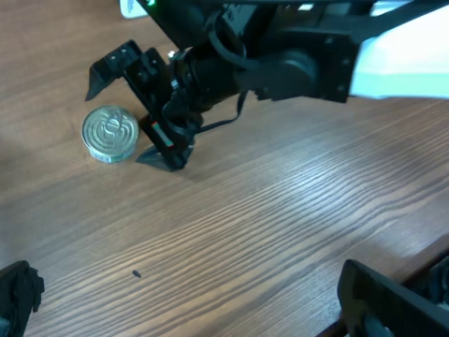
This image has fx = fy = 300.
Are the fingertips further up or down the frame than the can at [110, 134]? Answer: down
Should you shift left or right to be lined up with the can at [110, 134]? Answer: left
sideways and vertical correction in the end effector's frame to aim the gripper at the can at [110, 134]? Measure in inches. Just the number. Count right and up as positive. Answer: (-4.1, -2.6)
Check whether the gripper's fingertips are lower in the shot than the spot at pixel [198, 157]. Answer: yes
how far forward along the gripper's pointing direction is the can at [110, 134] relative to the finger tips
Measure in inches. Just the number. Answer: 12.5
